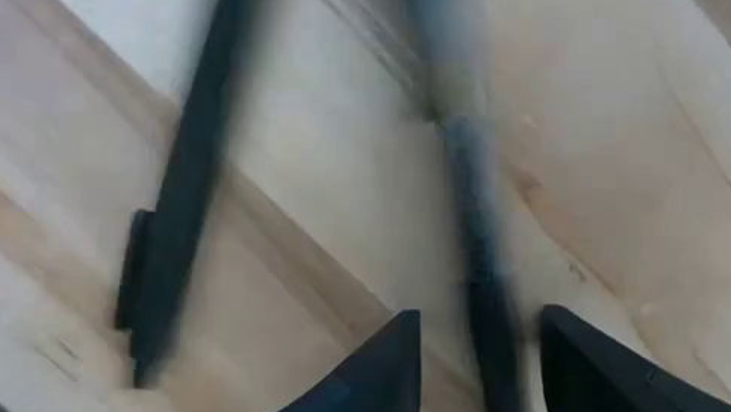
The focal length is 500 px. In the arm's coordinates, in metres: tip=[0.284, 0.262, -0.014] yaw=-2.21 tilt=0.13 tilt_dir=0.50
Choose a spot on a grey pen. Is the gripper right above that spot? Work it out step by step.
Grey pen: at (475, 258)
Where the gripper would land: (475, 329)
Error right in the image ≈ -0.001 m
Error up in the image ≈ 0.018 m
Image right, in the arm's axes = (cos(yaw), sin(yaw)) = (cos(-2.21), sin(-2.21)) = (-0.597, -0.803)
Image up, in the arm's axes = (-sin(yaw), cos(yaw)) = (0.803, -0.597)
Move = error right × image right + error up × image up = -0.001 × (-0.597, -0.803) + 0.018 × (0.803, -0.597) = (0.015, -0.010) m
Goal = tip + move = (0.284, 0.262) + (0.015, -0.010) = (0.299, 0.252) m
Length of the move = √(0.015² + (-0.010)²) = 0.018 m
Lined up (within 0.02 m)? 0.018 < 0.02, so yes
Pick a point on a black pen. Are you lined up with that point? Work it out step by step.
Black pen: at (188, 197)
Where the gripper would land: (475, 329)
Error right in the image ≈ -0.058 m
Error up in the image ≈ 0.029 m
Image right, in the arm's axes = (cos(yaw), sin(yaw)) = (cos(-2.21), sin(-2.21)) = (-0.597, -0.803)
Image up, in the arm's axes = (-sin(yaw), cos(yaw)) = (0.803, -0.597)
Move = error right × image right + error up × image up = -0.058 × (-0.597, -0.803) + 0.029 × (0.803, -0.597) = (0.058, 0.029) m
Goal = tip + move = (0.284, 0.262) + (0.058, 0.029) = (0.342, 0.291) m
Length of the move = √(0.058² + 0.029²) = 0.065 m
Lined up (within 0.02 m)? 0.065 ≥ 0.02, so no
